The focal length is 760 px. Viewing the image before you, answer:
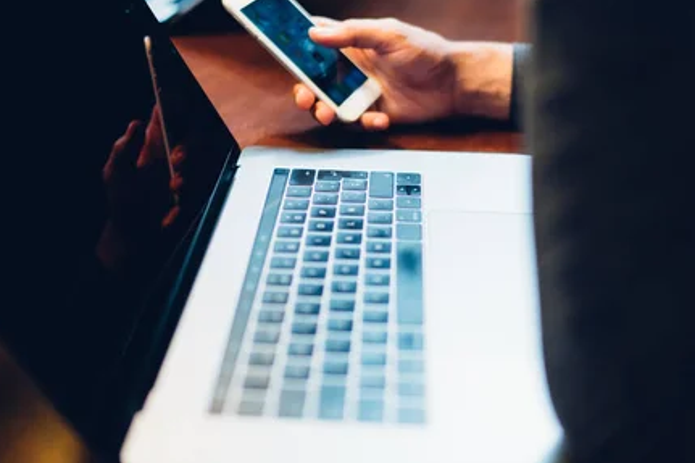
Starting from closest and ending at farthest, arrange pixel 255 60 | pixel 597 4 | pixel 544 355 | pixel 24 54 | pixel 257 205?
pixel 597 4 < pixel 544 355 < pixel 24 54 < pixel 257 205 < pixel 255 60

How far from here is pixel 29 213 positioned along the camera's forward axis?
0.41 meters

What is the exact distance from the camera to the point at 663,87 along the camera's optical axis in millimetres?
307

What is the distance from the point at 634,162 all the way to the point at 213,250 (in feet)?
1.04

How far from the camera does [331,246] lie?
0.55 metres

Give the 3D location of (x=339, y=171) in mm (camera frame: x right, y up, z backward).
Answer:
(-7, 51, -645)

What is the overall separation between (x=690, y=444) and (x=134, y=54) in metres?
0.45

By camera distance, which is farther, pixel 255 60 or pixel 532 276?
pixel 255 60

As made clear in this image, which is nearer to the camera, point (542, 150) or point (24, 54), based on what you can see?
point (542, 150)

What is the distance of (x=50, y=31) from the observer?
488mm

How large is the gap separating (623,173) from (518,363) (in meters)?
0.16

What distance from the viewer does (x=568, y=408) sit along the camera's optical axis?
0.36m

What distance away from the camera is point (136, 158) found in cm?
53

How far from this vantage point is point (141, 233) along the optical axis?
500 mm

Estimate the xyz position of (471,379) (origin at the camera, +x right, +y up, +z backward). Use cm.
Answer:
(7, -8, -43)

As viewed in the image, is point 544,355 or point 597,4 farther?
point 544,355

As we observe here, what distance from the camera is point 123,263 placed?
0.47 meters

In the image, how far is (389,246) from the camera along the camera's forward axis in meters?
0.55

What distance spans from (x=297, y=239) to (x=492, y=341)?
0.55ft

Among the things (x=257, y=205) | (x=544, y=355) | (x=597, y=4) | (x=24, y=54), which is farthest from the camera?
(x=257, y=205)

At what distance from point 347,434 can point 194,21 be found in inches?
26.9

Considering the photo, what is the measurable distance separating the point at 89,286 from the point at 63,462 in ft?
0.31

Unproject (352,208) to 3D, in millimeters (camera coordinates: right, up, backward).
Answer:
(4, 18, -595)
